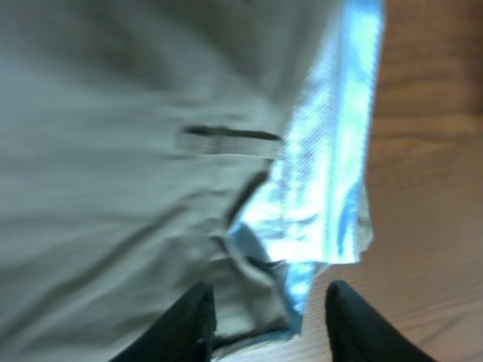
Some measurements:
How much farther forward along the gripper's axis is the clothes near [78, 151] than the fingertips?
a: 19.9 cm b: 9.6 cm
b: 9.6 cm
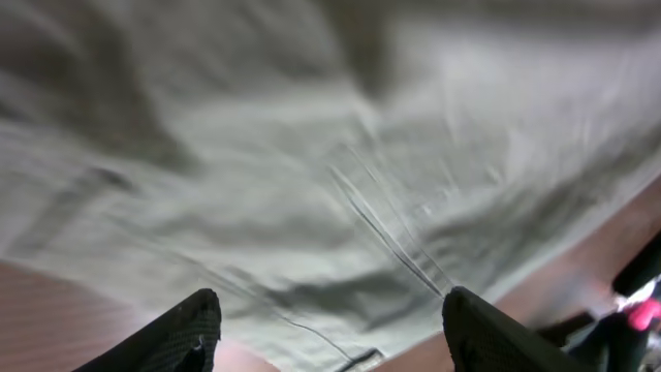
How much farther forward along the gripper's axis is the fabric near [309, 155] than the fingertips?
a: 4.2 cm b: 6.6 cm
b: 6.6 cm
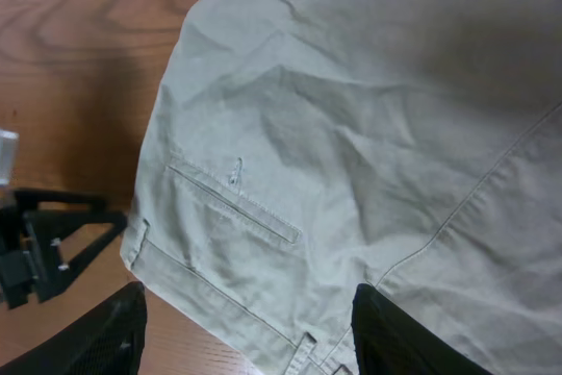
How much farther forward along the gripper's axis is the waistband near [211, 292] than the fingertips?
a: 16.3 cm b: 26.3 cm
a: 16.3 cm
